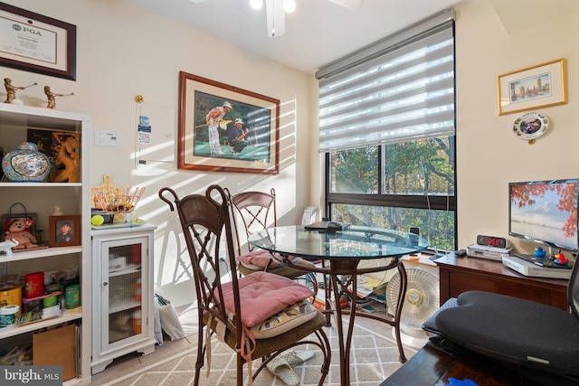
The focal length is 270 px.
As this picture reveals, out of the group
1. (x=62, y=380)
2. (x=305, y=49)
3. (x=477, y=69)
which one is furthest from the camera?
(x=305, y=49)

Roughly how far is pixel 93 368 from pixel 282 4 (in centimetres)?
241

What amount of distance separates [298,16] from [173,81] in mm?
1175

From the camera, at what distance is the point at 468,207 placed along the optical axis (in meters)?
2.09

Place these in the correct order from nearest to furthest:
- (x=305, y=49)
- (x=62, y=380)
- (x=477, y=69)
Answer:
(x=62, y=380)
(x=477, y=69)
(x=305, y=49)

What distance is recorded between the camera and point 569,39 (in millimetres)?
1653

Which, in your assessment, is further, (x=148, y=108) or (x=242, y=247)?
(x=242, y=247)

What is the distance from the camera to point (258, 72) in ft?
9.28

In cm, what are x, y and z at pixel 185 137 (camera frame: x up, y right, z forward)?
(48, -90, 233)

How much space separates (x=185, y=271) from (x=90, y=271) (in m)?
0.92

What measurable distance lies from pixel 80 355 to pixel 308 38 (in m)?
2.90

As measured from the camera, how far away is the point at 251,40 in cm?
254

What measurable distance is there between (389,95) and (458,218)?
1.26 metres

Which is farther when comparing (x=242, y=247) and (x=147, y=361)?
(x=242, y=247)

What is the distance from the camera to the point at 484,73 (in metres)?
1.99

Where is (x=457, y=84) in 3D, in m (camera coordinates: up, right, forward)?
(0.86, 1.33, 2.12)

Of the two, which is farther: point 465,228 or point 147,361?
point 465,228

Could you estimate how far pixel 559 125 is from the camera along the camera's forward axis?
169cm

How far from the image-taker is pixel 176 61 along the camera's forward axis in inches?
89.8

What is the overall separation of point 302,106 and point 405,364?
295 cm

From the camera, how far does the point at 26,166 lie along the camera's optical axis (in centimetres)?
143

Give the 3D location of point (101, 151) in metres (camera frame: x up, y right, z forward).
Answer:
(0.30, -1.35, 1.92)

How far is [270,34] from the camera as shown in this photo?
1747 mm
